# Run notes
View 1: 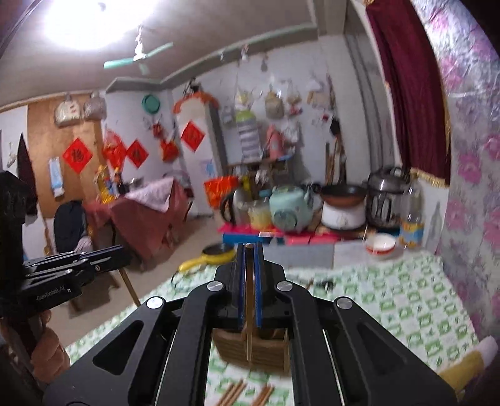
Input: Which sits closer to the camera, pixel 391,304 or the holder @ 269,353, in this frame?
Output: The holder @ 269,353
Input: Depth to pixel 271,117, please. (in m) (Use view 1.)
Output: 2.31m
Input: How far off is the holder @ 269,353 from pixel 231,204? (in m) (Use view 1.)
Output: 0.95m
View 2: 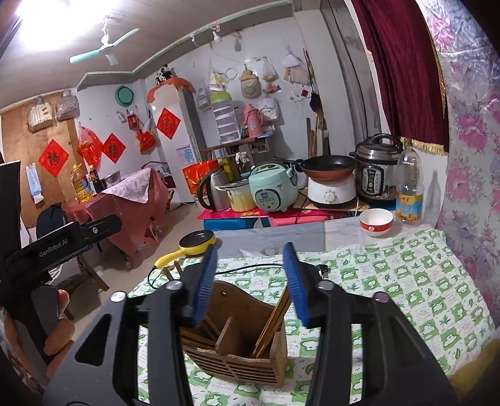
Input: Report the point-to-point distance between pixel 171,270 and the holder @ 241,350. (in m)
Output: 0.46m
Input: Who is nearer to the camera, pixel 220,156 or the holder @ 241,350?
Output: The holder @ 241,350
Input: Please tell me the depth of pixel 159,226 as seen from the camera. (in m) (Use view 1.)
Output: 1.75m
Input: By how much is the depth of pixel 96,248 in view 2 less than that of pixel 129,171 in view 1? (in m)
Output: 0.68m
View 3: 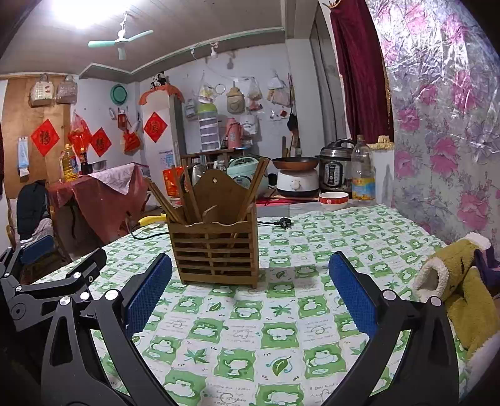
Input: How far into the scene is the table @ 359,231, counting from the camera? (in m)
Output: 0.46m
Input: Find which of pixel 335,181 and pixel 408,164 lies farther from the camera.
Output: Pixel 335,181
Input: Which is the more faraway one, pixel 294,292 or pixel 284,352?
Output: Pixel 294,292
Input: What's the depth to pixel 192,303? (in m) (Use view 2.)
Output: 0.07m
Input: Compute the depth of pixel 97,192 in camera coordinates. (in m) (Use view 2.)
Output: 1.25m
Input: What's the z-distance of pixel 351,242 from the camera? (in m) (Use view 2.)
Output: 0.52m
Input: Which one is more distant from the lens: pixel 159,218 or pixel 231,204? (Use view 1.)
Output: Pixel 159,218
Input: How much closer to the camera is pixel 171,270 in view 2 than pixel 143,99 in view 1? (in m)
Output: 1.81m
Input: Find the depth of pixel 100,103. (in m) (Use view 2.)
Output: 1.83m
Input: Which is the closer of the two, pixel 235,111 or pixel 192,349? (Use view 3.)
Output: Pixel 192,349
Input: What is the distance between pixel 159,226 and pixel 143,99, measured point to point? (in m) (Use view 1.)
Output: 2.13m
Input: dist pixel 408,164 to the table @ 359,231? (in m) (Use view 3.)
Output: 0.33m
